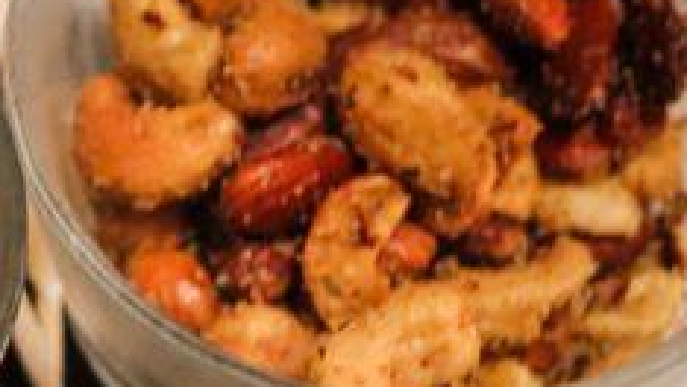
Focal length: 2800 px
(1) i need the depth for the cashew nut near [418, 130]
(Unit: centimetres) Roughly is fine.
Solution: around 33cm
